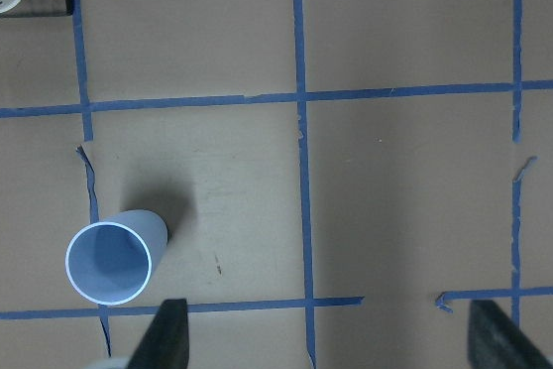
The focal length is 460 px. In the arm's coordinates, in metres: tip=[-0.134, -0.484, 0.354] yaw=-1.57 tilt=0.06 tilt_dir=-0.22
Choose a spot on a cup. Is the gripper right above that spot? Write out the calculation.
Cup: pixel (115, 253)
Going straight down, the gripper lands at: (298, 179)
Gap right in the image ≈ -0.204 m
Gap up in the image ≈ -0.075 m
Image right, in the arm's axes = (cos(yaw), sin(yaw)) = (cos(-1.57), sin(-1.57)) = (0.001, -1.000)
Image up, in the arm's axes = (-sin(yaw), cos(yaw)) = (1.000, 0.001)
Move = gap right × image right + gap up × image up = -0.204 × (0.001, -1.000) + (-0.075) × (1.000, 0.001) = (-0.075, 0.204) m
New position = tip + move = (-0.134, -0.484) + (-0.075, 0.204) = (-0.209, -0.280) m
Length of the move = √((-0.075)² + 0.204²) = 0.217 m
Lined up (within 0.02 m)? 0.217 ≥ 0.02, so no
